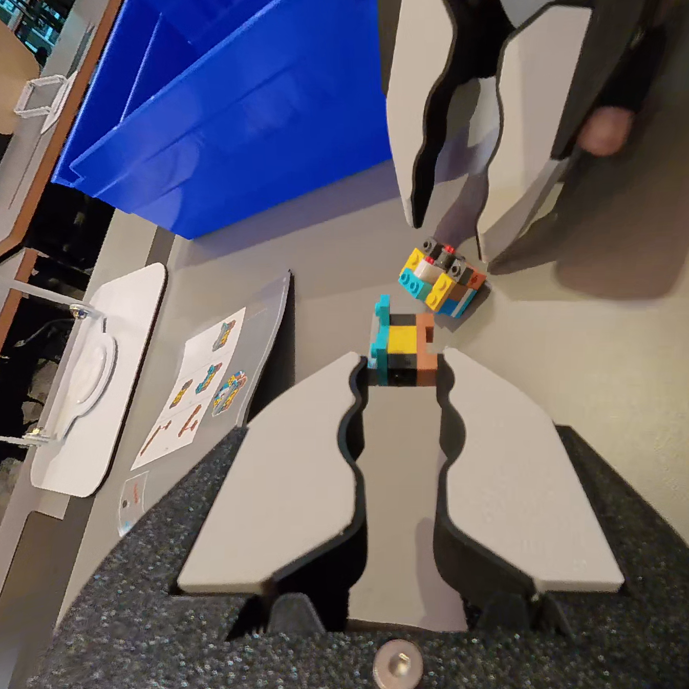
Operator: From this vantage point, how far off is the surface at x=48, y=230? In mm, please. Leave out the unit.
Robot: 1843
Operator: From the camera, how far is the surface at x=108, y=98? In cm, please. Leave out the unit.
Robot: 38
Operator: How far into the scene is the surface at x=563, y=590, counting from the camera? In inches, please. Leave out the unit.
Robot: 2
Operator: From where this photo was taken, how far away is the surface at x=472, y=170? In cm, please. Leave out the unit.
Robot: 23
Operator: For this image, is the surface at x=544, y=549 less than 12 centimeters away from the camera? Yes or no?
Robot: yes
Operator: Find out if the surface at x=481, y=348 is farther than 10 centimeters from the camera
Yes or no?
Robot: yes
